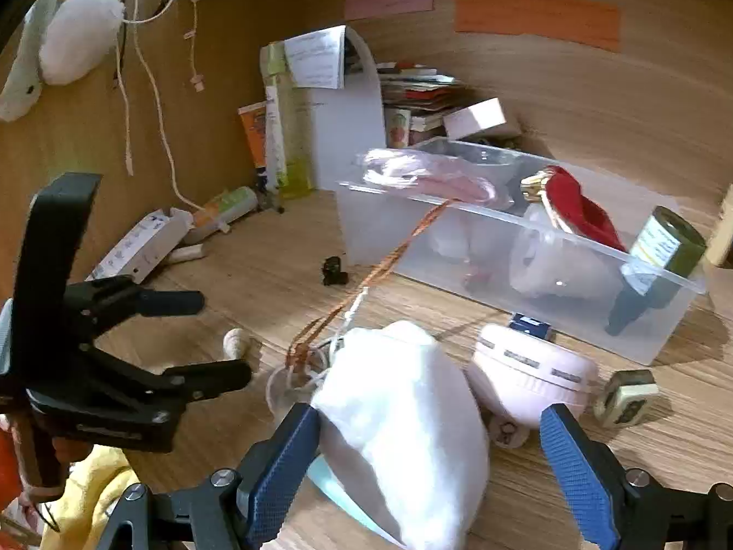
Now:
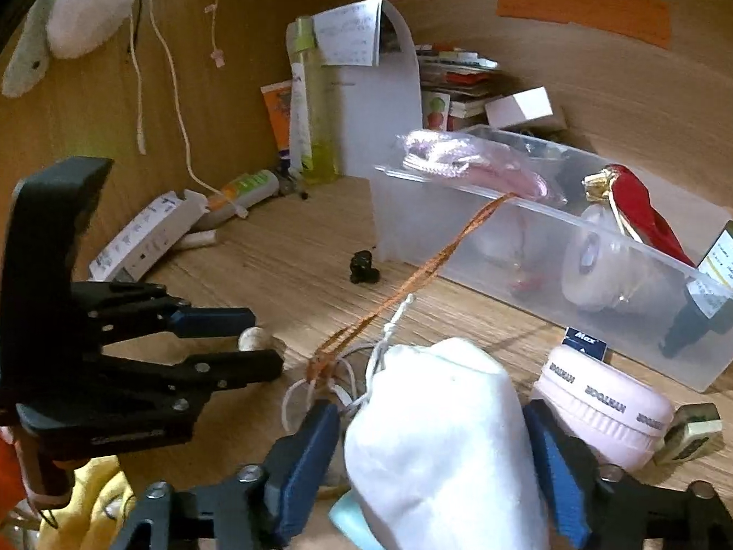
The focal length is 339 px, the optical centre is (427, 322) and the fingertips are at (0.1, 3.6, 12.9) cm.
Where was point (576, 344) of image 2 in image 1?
[521, 327]
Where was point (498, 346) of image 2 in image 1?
[451, 332]
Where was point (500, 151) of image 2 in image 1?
[445, 163]
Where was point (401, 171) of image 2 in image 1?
[361, 185]
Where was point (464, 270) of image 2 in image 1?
[421, 268]
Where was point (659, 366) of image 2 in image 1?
[604, 344]
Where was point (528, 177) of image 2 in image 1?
[475, 183]
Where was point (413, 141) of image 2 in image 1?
[370, 158]
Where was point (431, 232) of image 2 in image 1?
[391, 237]
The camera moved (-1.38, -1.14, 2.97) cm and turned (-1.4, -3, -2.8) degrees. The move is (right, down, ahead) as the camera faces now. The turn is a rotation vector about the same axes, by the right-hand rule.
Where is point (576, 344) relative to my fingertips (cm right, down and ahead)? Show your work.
In image 1: (521, 327)
Lens distortion: too large to triangulate
Estimated depth ~ 18.3 cm
Right of the camera ~ 8.6 cm
Down from the camera ~ 1.3 cm
Offset = (right, down, depth) - fingertips = (8.6, 1.3, 18.3) - (0.1, 3.6, 12.9) = (8.5, -2.3, 5.4) cm
Would closing now pinch that exact spot? no
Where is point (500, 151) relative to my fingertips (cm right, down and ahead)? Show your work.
In image 1: (445, 163)
Lens distortion: too large to triangulate
Estimated depth ~ 18.5 cm
Right of the camera ~ 4.4 cm
Down from the camera ~ -10.4 cm
Offset = (right, down, depth) - fingertips = (4.4, -10.4, 18.5) - (0.1, 3.6, 12.9) = (4.3, -14.0, 5.6) cm
Would closing now pinch that exact spot? no
